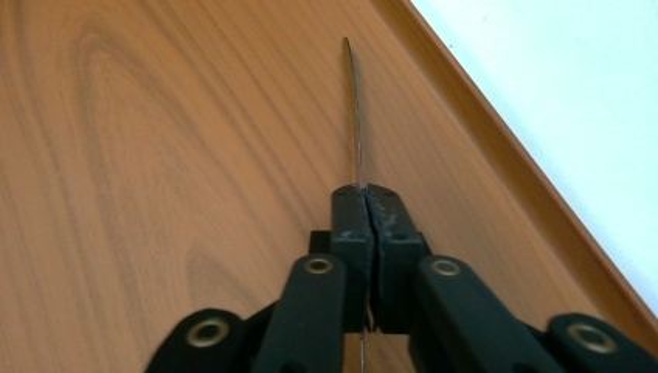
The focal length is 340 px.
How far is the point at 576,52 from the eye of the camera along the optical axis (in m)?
0.15

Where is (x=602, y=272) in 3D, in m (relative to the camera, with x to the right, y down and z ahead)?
(0.092, 0.029, 0.112)

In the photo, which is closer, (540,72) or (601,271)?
(601,271)

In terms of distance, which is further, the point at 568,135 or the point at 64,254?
the point at 568,135

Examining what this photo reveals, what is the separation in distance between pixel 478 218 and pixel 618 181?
0.204 feet

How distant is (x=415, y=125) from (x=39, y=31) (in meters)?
0.16

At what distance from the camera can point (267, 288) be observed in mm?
113

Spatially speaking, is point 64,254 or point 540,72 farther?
point 540,72

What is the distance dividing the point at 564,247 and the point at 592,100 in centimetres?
6.9

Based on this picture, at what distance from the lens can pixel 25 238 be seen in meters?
0.12

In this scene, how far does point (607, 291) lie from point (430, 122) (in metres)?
0.08

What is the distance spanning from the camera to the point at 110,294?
0.11m

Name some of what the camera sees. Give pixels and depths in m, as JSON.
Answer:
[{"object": "tray", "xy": [155, 156], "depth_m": 0.125}]

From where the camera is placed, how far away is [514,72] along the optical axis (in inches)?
5.67

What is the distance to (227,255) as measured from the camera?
11.5 centimetres

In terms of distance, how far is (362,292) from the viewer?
2.96 inches

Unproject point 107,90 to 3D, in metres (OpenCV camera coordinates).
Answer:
(-0.087, -0.038, 0.132)

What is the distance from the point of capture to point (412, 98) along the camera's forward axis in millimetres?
135
